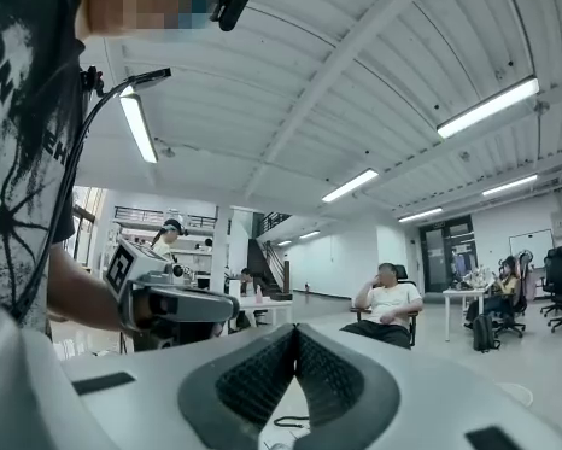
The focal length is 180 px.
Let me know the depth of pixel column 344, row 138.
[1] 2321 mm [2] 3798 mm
1

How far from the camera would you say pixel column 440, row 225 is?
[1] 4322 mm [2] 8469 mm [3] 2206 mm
1

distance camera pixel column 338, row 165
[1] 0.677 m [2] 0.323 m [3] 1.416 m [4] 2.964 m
4

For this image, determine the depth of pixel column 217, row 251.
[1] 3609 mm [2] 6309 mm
1

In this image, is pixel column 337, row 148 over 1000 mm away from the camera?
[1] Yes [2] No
1

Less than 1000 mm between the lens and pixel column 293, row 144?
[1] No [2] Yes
1

